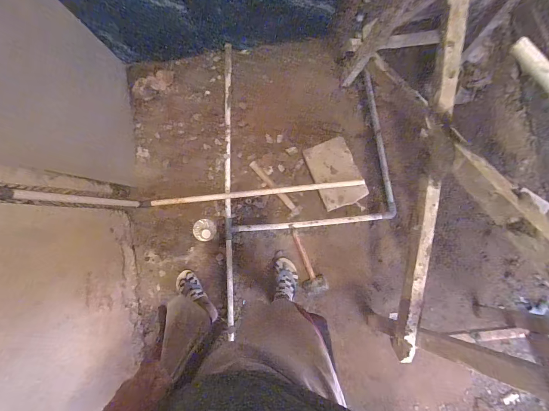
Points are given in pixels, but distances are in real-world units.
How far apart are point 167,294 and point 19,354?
0.656 meters

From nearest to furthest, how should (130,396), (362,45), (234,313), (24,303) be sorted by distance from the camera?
(130,396) < (24,303) < (362,45) < (234,313)

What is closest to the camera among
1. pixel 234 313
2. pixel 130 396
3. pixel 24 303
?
pixel 130 396

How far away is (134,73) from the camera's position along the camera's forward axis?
4.380 ft

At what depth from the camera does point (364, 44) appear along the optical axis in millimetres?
1112

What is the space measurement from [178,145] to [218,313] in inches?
31.35

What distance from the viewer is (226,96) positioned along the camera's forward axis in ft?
4.454

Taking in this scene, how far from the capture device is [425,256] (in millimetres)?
815

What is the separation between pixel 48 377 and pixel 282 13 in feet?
4.980

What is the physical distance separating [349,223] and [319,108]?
56.5cm

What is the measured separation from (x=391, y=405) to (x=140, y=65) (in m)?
1.891

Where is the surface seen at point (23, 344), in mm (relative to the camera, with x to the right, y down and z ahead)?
(-635, 351, 731)

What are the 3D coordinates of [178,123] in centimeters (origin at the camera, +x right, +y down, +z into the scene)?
(-45.2, -38.5, 136.0)

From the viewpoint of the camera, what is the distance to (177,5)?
1235 millimetres

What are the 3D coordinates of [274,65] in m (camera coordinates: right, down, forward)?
(-0.001, -0.643, 1.334)

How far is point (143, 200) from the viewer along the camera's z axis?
4.343ft

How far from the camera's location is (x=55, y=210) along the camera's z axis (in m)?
0.833

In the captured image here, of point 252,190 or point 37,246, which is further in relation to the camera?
point 252,190

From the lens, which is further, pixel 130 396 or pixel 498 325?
pixel 498 325

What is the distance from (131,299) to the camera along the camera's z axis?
48.29 inches

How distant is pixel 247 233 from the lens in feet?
4.453

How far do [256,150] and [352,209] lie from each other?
0.514m

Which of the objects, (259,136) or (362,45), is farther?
(259,136)
